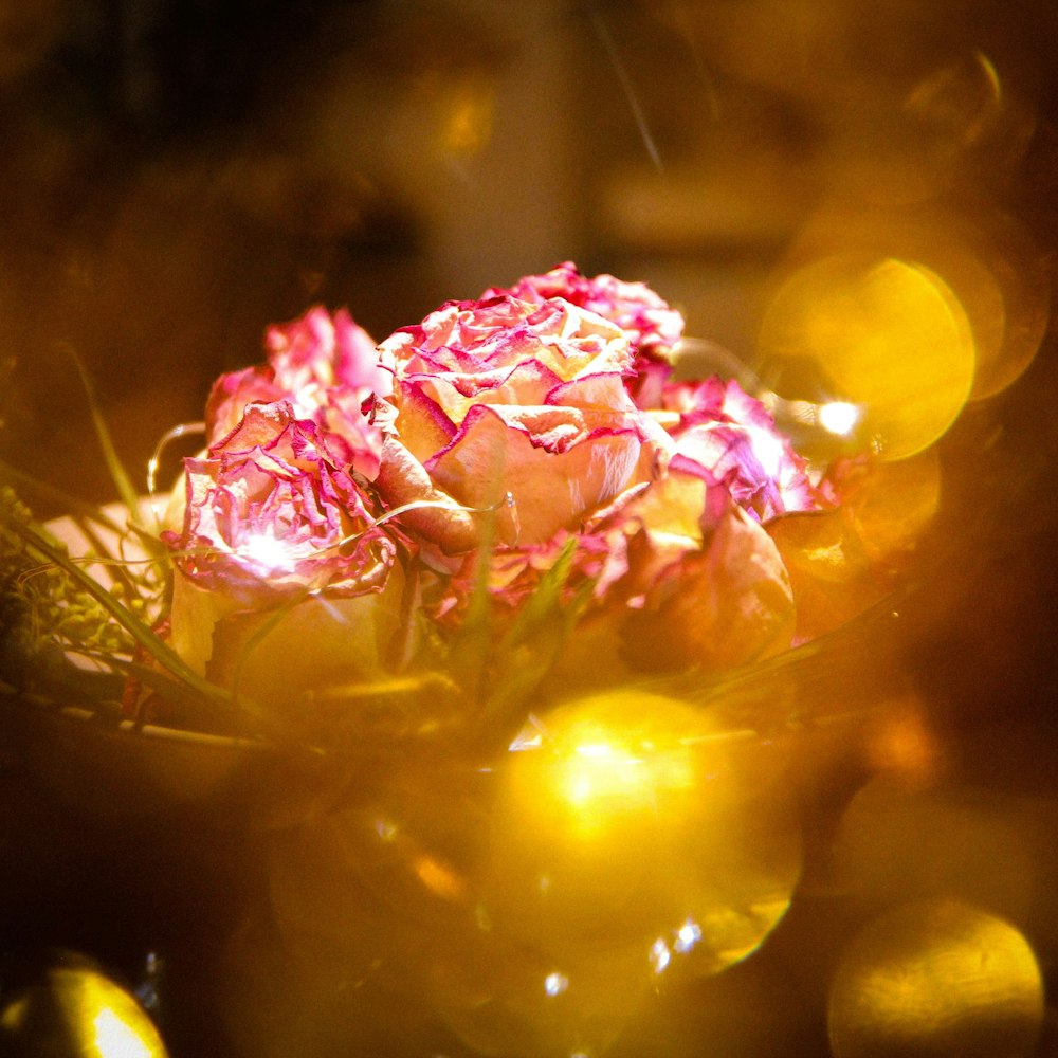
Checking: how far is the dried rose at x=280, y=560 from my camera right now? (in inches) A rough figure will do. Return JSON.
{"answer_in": 8}
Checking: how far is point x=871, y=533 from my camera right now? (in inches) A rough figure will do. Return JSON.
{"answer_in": 9}
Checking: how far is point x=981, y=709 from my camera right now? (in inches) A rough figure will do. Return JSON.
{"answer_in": 8}
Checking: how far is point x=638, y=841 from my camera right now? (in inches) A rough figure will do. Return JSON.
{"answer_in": 8}
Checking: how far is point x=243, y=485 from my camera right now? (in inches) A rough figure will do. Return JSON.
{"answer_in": 8}
